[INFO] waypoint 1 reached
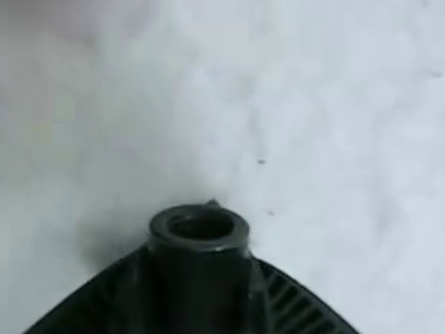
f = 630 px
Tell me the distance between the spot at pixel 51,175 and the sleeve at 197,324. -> Measured in 3D, the distance from the spot at pixel 51,175 to the sleeve at 197,324 is 0.051 m.
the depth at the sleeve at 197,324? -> Seen from the camera, the sleeve at 197,324 lies at a depth of 0.122 m.
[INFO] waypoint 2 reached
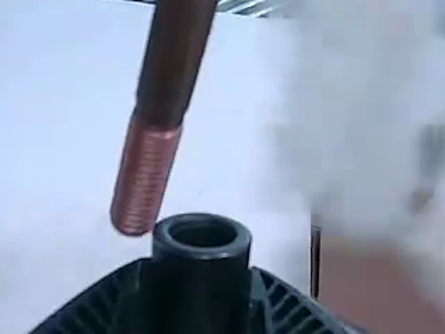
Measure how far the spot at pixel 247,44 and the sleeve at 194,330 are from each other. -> Taking depth into account, the spot at pixel 247,44 and the sleeve at 194,330 are 0.391 m apart.
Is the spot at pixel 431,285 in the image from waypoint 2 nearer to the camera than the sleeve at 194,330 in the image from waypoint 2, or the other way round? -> For the sleeve at 194,330 in the image from waypoint 2 versus the spot at pixel 431,285 in the image from waypoint 2, closer to the camera is the sleeve at 194,330 in the image from waypoint 2.
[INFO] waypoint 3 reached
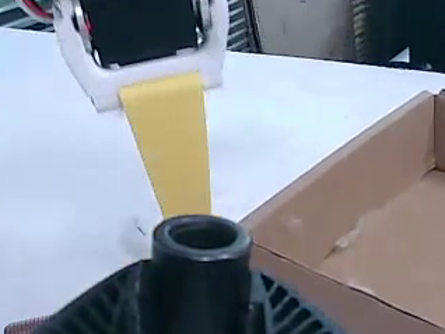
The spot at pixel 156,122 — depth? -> The estimated depth of the spot at pixel 156,122 from the camera is 0.180 m.
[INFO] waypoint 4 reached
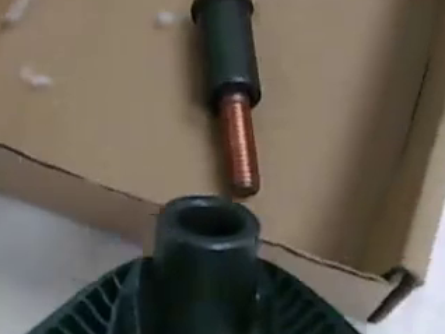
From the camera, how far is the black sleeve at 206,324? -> Seen from the camera, the black sleeve at 206,324 lies at a depth of 0.115 m.
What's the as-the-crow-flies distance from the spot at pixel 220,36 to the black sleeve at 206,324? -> As the crow flies, the spot at pixel 220,36 to the black sleeve at 206,324 is 0.118 m.
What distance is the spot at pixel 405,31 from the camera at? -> The spot at pixel 405,31 has a depth from the camera of 0.228 m.
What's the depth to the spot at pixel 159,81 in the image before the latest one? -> The distance from the camera to the spot at pixel 159,81 in the image before the latest one is 0.177 m.
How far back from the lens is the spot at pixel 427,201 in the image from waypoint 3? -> Seen from the camera, the spot at pixel 427,201 in the image from waypoint 3 lies at a depth of 0.296 m.
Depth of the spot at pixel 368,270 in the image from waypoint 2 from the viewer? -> Judging by eye, the spot at pixel 368,270 in the image from waypoint 2 is 0.198 m from the camera.
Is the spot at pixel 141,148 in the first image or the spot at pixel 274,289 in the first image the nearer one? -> Comparing the spot at pixel 141,148 in the first image with the spot at pixel 274,289 in the first image, the nearer to the camera is the spot at pixel 274,289 in the first image.
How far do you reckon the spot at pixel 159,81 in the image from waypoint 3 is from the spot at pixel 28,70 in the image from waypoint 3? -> The 3D distance between the spot at pixel 159,81 in the image from waypoint 3 and the spot at pixel 28,70 in the image from waypoint 3 comes to 0.398 m.
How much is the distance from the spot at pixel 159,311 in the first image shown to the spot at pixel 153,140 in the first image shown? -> In the real scene, the spot at pixel 159,311 in the first image shown and the spot at pixel 153,140 in the first image shown are separated by 0.041 m, point to point.
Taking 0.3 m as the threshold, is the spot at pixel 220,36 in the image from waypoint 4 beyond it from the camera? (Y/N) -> N
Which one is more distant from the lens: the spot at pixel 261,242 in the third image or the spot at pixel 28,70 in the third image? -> For the spot at pixel 261,242 in the third image versus the spot at pixel 28,70 in the third image, the deeper object is the spot at pixel 28,70 in the third image.
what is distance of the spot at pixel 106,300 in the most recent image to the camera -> The distance from the camera to the spot at pixel 106,300 in the most recent image is 0.113 m.
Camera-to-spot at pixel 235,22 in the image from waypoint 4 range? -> The camera sees the spot at pixel 235,22 in the image from waypoint 4 at a depth of 0.211 m.
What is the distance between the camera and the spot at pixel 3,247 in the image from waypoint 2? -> The range from the camera to the spot at pixel 3,247 in the image from waypoint 2 is 0.272 m.
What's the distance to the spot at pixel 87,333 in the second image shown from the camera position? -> The spot at pixel 87,333 in the second image shown appears at a camera distance of 0.104 m.
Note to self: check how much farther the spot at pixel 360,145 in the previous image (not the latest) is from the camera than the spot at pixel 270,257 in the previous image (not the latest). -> The spot at pixel 360,145 in the previous image (not the latest) is more remote from the camera than the spot at pixel 270,257 in the previous image (not the latest) by 0.062 m.
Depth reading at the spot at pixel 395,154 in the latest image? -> The spot at pixel 395,154 in the latest image sits 0.202 m from the camera.
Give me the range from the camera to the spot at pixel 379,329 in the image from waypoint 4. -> The image puts the spot at pixel 379,329 in the image from waypoint 4 at a depth of 0.173 m.
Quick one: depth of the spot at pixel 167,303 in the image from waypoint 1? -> The camera's distance to the spot at pixel 167,303 in the image from waypoint 1 comes out to 0.123 m.
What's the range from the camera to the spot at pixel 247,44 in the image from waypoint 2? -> Seen from the camera, the spot at pixel 247,44 in the image from waypoint 2 lies at a depth of 0.491 m.
